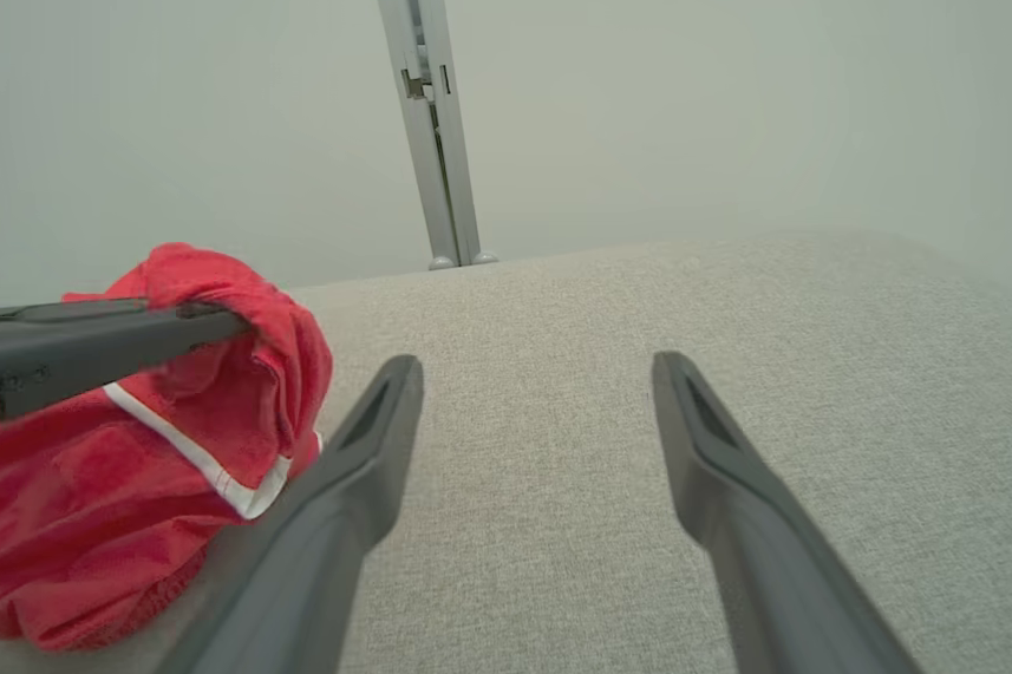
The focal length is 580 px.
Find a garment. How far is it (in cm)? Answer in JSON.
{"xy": [61, 541], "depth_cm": 21.0}
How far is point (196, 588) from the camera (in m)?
0.244
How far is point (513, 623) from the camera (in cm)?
22.2
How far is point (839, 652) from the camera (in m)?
0.059
